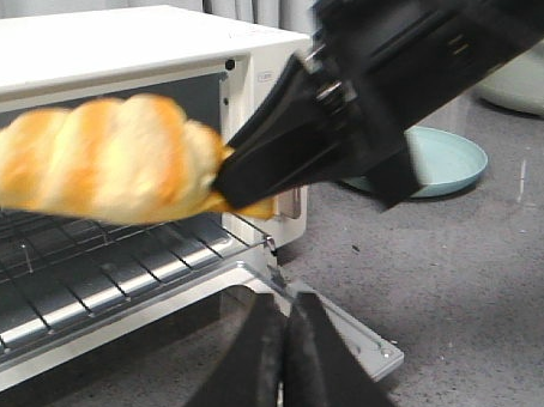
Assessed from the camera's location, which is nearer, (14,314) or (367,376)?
(367,376)

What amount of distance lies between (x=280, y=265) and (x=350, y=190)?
167 millimetres

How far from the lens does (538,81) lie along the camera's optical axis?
824 mm

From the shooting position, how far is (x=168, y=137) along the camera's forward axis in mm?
244

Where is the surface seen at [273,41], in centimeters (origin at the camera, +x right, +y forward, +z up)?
(0.1, 41.1, 11.5)

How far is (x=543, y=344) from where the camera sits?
426 mm

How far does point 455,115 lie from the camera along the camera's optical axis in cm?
87.2

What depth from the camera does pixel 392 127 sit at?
22.3cm

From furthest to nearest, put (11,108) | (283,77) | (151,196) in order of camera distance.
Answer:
1. (11,108)
2. (283,77)
3. (151,196)

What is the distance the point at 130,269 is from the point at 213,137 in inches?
6.96

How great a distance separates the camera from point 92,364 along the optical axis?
1.379 feet

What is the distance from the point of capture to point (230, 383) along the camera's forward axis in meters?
0.081

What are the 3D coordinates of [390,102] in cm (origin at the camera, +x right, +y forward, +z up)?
(4.7, 23.1, 4.0)

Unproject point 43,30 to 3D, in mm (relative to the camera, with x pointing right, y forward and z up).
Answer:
(-170, 441, 129)

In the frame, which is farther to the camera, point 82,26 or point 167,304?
point 82,26

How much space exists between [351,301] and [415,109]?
263 millimetres

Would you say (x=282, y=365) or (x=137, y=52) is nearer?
(x=282, y=365)

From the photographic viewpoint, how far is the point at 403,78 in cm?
23.3

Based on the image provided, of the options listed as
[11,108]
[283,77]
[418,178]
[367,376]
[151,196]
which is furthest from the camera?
[11,108]

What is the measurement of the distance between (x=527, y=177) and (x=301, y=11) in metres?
0.357

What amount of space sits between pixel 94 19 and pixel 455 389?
393mm

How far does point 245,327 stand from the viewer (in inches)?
3.84

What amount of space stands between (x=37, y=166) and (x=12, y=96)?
10.1cm
